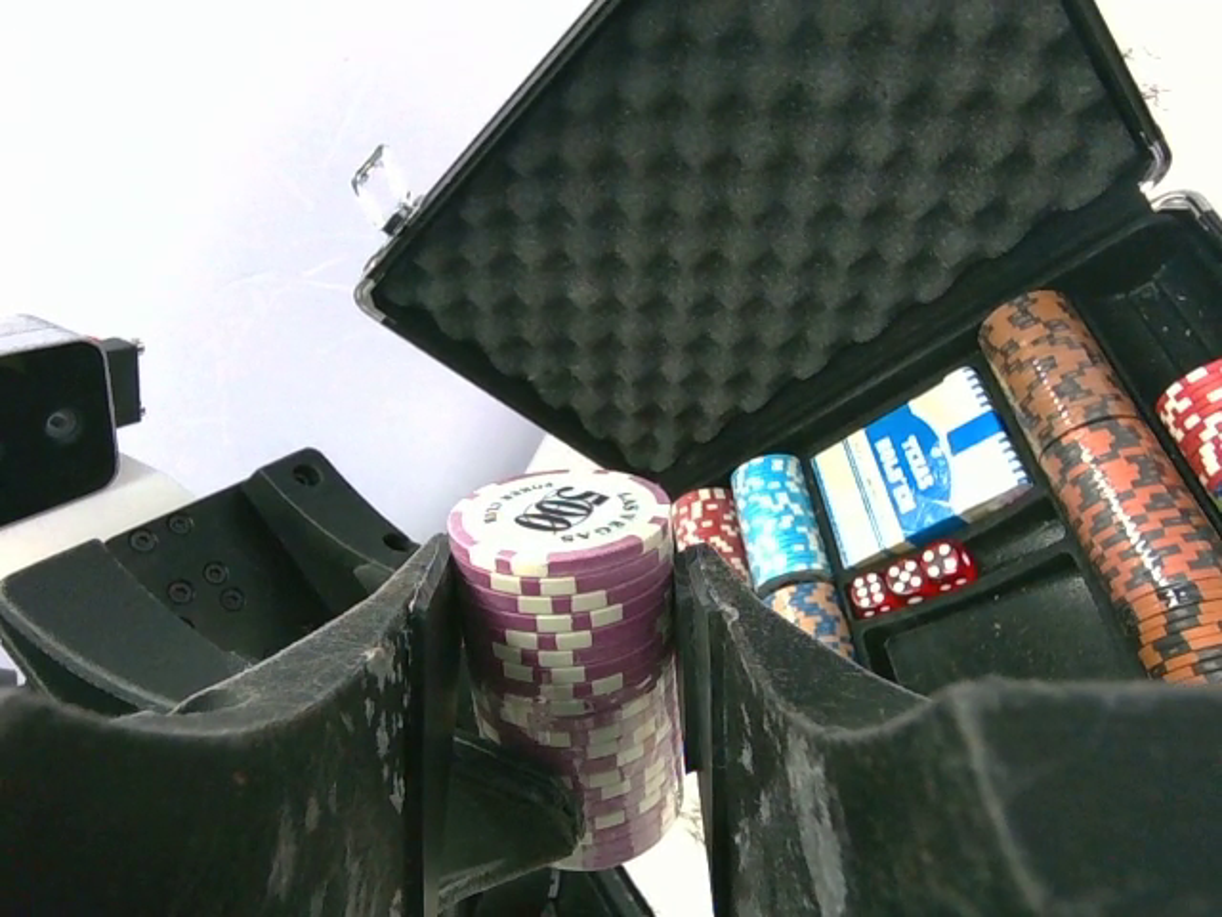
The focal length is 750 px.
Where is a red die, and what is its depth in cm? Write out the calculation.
Pixel: (948, 564)
Edges: (936, 543), (958, 588)
Size in the image = √((958 − 936)² + (588 − 543)²) = 50 px
Actual size ≈ 2.1 cm
Depth = focal length × actual size / size in the image = 750 × 2.1 / 50 = 31.5 cm
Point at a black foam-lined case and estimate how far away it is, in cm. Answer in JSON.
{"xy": [739, 220], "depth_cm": 33.3}
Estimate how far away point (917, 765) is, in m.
0.032
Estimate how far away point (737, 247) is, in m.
0.340
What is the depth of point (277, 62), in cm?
47.6
